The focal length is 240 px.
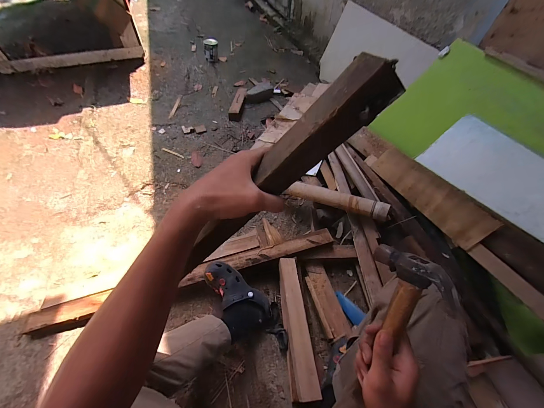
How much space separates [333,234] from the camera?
39.35 inches

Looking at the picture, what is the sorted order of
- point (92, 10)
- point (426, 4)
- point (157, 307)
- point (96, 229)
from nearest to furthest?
point (157, 307)
point (96, 229)
point (426, 4)
point (92, 10)

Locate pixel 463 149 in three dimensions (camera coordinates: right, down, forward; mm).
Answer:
(681, -194, 868)

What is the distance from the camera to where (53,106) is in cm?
152.7

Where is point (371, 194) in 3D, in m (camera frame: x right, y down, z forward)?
(0.379, -0.038, 0.932)

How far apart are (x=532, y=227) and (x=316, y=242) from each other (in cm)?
63.9

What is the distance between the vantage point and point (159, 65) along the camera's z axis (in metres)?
1.927

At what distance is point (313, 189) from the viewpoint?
0.963m

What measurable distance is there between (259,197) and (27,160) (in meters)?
1.571

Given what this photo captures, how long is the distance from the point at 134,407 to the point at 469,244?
94.7 centimetres

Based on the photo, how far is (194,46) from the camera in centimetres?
207.1

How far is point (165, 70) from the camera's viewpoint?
1878 mm

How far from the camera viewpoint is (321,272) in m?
0.880

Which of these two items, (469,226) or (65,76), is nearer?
(469,226)

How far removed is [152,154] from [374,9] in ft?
4.781

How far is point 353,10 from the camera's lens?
136.5cm

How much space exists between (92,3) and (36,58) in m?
0.550

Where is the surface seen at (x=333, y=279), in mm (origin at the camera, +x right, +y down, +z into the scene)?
(230, 282, 911)

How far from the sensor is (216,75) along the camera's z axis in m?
1.789

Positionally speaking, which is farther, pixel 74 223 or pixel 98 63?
pixel 98 63

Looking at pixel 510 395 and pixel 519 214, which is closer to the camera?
pixel 510 395

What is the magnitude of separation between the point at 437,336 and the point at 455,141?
0.776 meters

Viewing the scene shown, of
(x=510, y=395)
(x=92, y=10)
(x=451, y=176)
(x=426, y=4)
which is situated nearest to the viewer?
(x=510, y=395)
